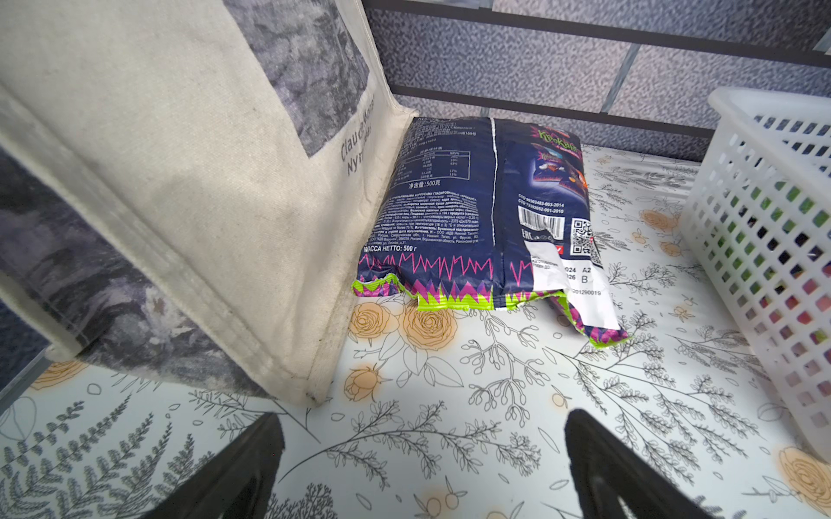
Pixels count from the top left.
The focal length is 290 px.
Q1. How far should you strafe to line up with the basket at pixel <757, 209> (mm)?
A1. right: 221 millimetres

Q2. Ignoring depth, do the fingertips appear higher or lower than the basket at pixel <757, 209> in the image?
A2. lower

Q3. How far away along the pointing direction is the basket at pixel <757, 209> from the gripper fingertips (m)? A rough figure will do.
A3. 0.12 metres

